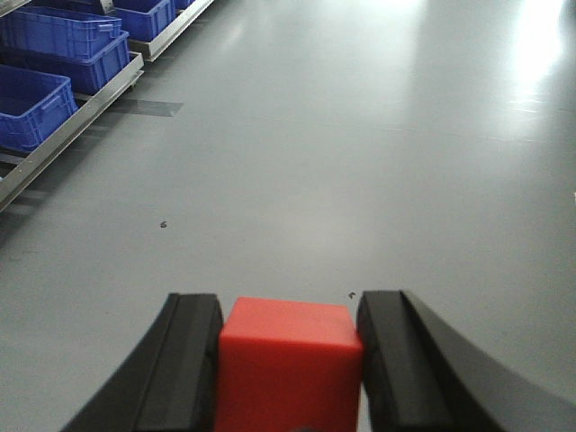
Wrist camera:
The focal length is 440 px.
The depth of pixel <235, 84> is 2.40 m.
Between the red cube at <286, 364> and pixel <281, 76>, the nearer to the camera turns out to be the red cube at <286, 364>.
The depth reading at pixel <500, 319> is 1.22 m.
